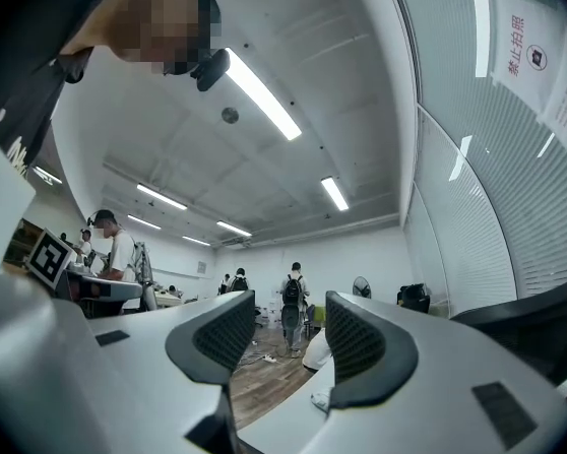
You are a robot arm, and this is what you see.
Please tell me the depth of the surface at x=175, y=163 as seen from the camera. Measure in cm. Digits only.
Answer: 311.3
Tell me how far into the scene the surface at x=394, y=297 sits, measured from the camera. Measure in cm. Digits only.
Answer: 311.3
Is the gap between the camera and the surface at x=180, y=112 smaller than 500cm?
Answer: yes
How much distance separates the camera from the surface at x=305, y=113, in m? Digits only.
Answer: 2.095
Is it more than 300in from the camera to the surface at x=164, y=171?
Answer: no
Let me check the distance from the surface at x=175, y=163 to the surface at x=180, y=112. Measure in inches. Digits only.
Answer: 56.7
